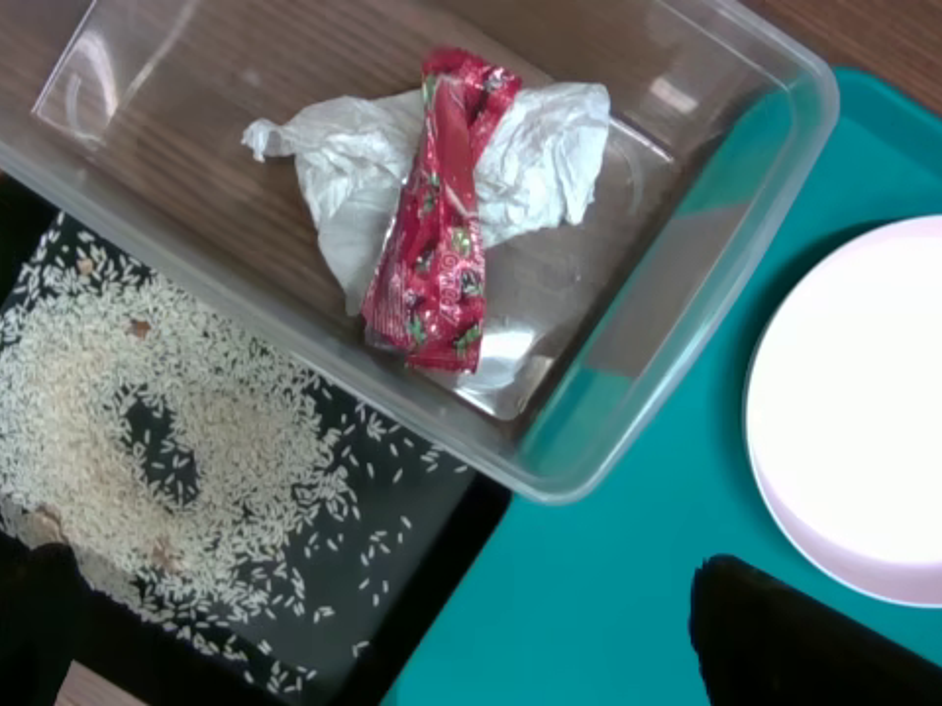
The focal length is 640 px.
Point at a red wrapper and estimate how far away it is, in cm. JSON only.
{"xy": [424, 293], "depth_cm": 26.7}
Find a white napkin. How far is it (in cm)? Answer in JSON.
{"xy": [352, 138], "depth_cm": 26.0}
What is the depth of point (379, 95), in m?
0.315
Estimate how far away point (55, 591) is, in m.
0.088
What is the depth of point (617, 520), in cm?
32.3
